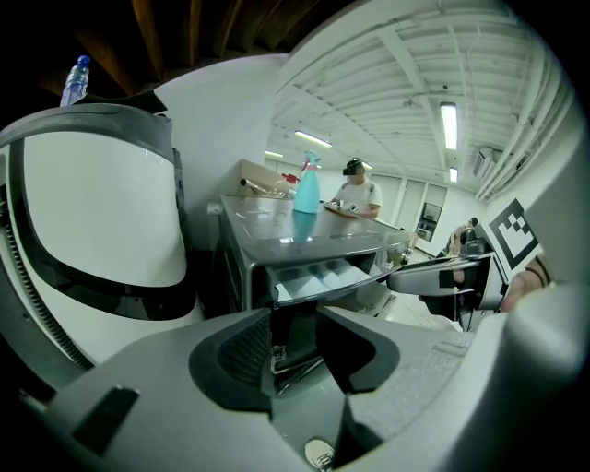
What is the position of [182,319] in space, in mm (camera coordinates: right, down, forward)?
(-281, 209, 263)

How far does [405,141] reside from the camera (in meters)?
2.37

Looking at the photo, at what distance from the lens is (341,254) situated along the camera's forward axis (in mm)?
173

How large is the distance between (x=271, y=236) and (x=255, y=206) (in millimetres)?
217

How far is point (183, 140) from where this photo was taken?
90.1 cm

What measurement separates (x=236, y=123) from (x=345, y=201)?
1.45 m

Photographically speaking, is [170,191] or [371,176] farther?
[371,176]

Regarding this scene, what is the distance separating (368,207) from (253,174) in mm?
1270

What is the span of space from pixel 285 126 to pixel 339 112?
1788mm

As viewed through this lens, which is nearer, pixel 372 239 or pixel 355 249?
pixel 355 249

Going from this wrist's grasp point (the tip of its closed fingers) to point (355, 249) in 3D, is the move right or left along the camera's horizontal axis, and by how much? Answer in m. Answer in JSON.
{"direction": "right", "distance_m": 0.082}

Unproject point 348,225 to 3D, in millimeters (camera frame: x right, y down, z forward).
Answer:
(142, -30, 358)

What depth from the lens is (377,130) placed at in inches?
95.99

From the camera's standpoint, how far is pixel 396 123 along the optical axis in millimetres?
1911

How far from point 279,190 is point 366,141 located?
3737mm

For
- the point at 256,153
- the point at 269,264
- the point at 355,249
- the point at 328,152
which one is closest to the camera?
the point at 269,264

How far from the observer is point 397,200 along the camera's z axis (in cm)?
442.6

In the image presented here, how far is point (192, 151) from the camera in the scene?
99.2 cm

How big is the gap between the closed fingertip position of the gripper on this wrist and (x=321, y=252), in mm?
74

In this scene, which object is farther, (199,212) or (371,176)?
(371,176)

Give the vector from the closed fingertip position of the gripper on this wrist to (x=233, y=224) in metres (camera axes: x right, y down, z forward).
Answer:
(-0.106, -0.073, 0.101)

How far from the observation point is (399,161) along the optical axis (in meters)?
3.56

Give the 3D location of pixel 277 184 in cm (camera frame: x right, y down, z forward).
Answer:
(-12.5, -38.3, 98.8)

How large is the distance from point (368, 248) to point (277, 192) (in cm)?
89.3

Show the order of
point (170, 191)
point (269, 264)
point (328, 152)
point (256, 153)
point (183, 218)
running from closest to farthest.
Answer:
1. point (269, 264)
2. point (170, 191)
3. point (183, 218)
4. point (256, 153)
5. point (328, 152)

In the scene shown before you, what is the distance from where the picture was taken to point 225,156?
121.0 cm
